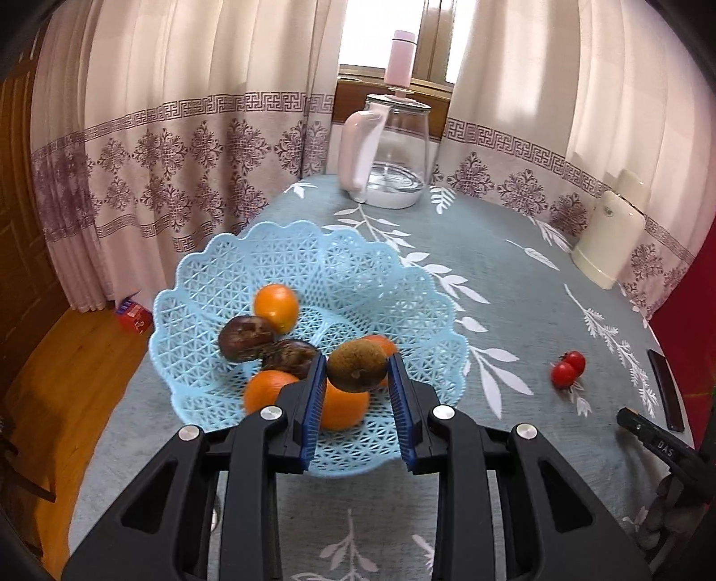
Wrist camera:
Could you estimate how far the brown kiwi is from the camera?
10.9 cm.
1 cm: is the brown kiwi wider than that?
Yes.
